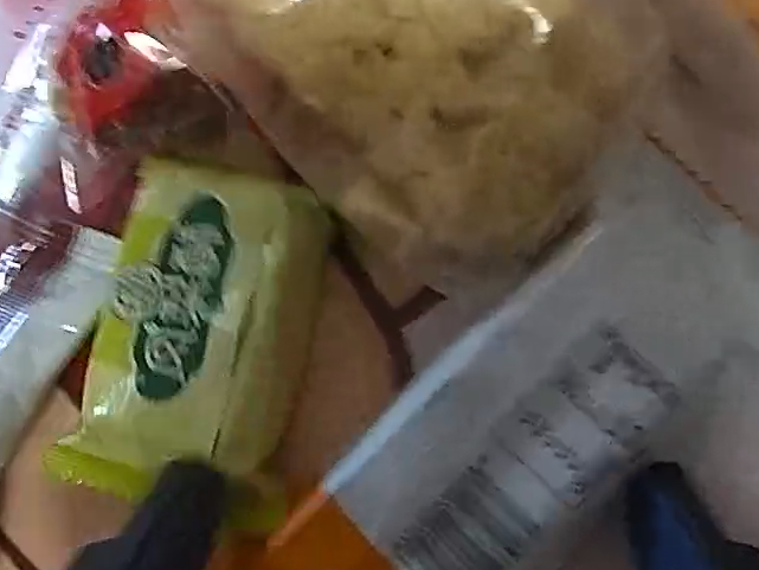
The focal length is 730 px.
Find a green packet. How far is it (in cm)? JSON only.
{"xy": [204, 333], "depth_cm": 12.2}
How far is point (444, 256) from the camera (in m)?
0.12
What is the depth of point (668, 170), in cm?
12.3
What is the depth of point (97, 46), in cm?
12.7
